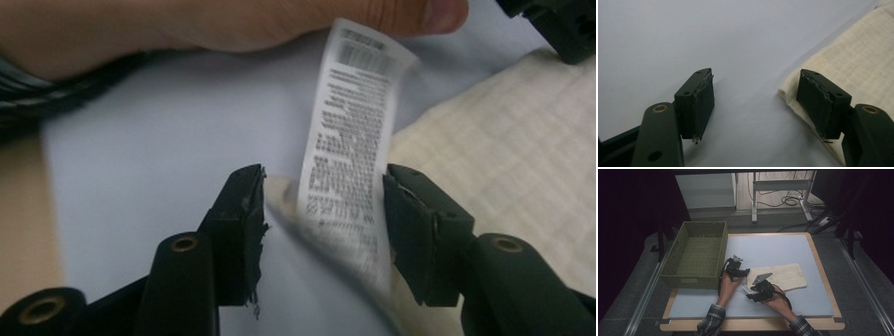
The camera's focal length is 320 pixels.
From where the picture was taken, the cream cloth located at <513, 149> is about 121 mm away.
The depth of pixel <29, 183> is 148 mm.
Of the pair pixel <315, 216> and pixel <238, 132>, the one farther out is pixel <238, 132>.
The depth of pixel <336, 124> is 127 mm.
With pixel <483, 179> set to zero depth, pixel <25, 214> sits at 25 mm.
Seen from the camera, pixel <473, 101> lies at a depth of 134 mm.
